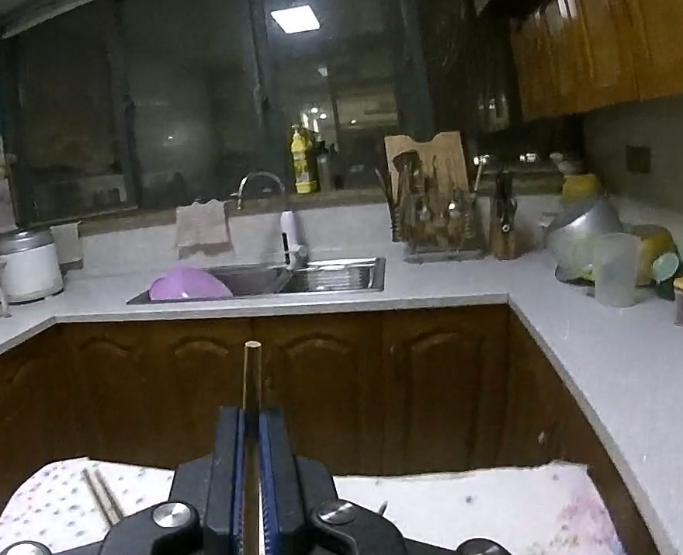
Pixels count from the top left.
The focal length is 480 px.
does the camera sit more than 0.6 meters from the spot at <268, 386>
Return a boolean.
True
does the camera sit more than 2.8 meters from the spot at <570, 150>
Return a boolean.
False
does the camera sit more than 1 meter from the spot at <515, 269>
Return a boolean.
True
